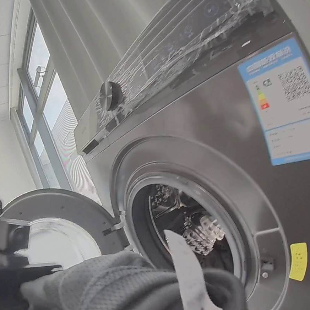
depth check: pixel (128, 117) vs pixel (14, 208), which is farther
Pixel (14, 208).
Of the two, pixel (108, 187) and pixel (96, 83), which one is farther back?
Pixel (96, 83).
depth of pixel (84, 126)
49 centimetres.
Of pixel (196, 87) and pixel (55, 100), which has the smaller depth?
Pixel (196, 87).
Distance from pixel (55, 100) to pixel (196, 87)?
241 centimetres.
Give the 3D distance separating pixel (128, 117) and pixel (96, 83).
81 centimetres.
